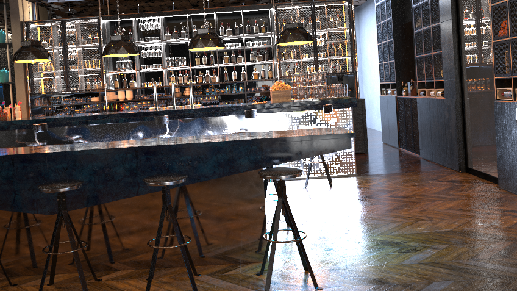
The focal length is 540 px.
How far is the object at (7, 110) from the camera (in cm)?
854.1
